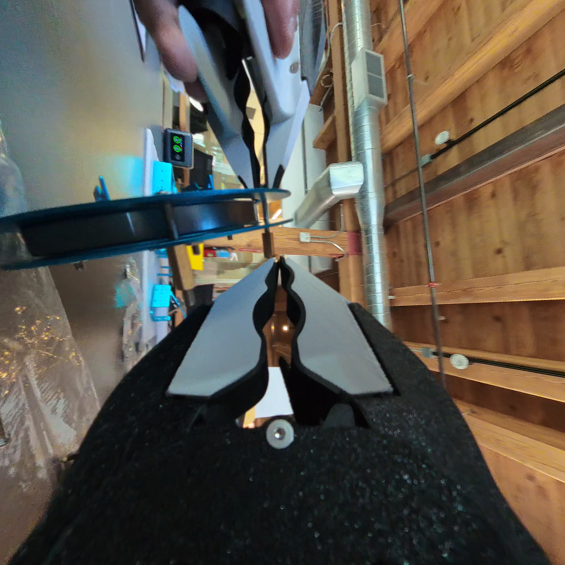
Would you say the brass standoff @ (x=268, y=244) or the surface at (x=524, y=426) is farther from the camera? the surface at (x=524, y=426)
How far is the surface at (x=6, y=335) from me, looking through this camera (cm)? roughly 9.3 cm
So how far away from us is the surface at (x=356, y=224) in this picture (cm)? roughly 337.6 cm
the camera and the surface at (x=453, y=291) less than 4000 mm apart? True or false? true
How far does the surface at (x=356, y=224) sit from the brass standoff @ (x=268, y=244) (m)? roughly 3.496 m
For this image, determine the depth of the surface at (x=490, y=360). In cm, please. roughly 201.2 cm
